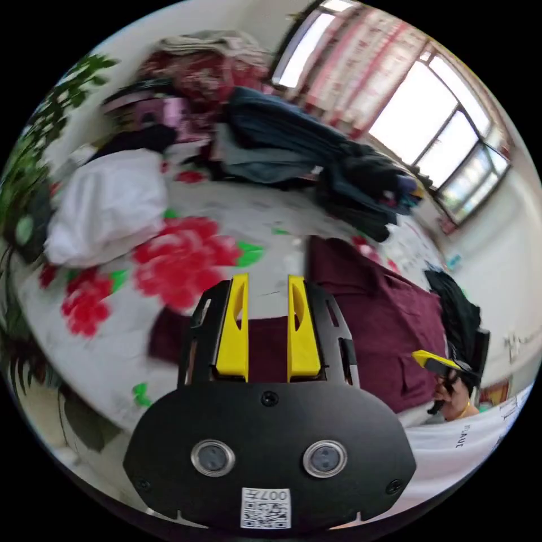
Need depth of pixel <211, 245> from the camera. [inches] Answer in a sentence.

The distance from the camera to pixel <211, 245> is 12.6 in.

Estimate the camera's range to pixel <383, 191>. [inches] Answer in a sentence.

In camera coordinates, pixel <383, 191> has a depth of 16.6 in.

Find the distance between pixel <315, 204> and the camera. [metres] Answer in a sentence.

The z-distance from the camera to pixel <315, 204> is 0.576 m.

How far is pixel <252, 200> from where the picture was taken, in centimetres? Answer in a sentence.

From the lens, pixel <252, 200> is about 44.9 cm away.

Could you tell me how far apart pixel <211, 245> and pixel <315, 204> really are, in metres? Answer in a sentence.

The vector from pixel <211, 245> to pixel <315, 204> has a length of 0.449 m.

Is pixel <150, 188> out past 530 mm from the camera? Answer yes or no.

no

